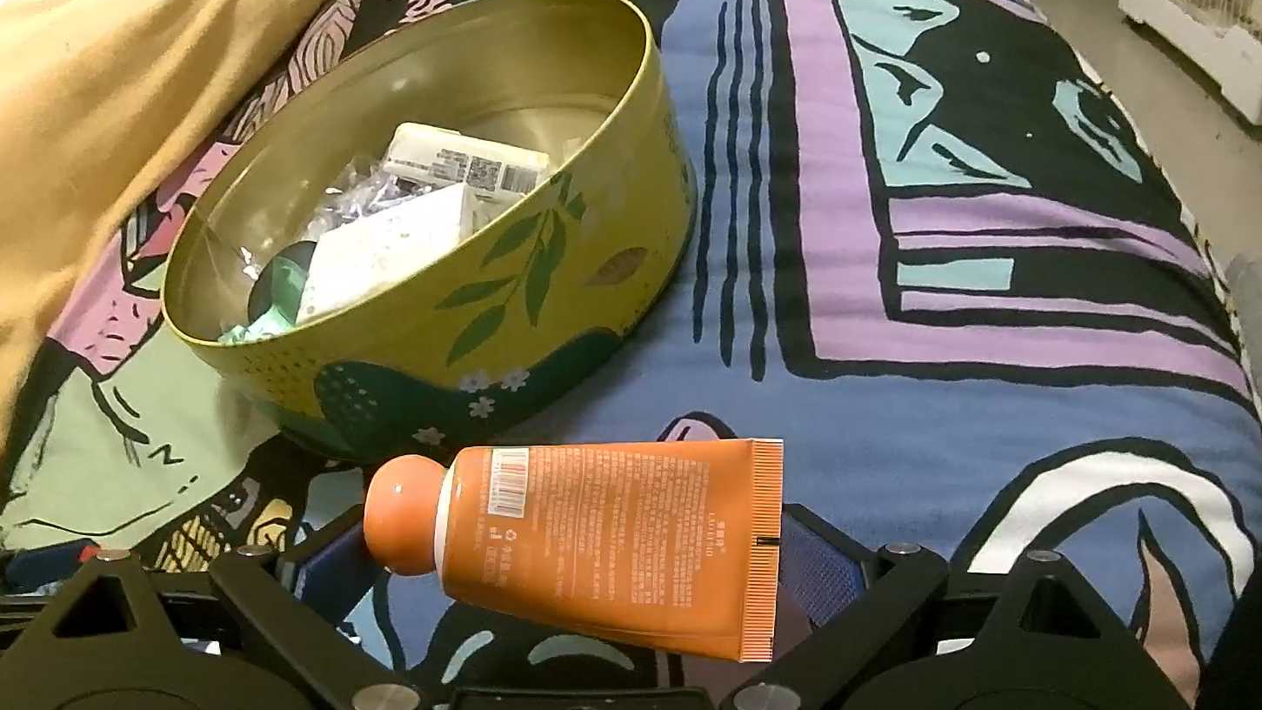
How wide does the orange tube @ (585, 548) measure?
Just about 3.4 centimeters.
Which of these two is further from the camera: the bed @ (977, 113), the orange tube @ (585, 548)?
The bed is deeper.
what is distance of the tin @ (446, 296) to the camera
20.5 centimeters.
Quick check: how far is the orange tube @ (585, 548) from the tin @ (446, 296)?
About 11.6 centimeters apart.
